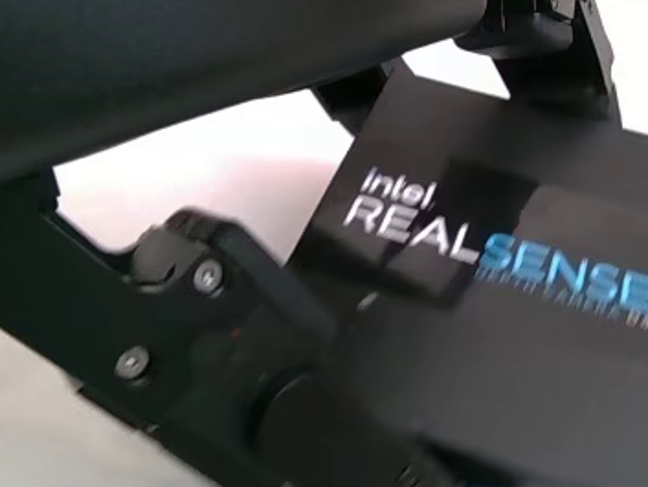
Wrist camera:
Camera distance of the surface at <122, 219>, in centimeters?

22.9 centimeters.

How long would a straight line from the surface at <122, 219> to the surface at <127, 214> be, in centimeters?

0.3 centimeters.

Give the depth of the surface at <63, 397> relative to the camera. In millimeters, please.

182 millimeters.

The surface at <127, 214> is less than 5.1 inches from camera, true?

No.

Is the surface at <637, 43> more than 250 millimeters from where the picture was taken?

Yes.

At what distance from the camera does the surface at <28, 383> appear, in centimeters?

18.5 centimeters.

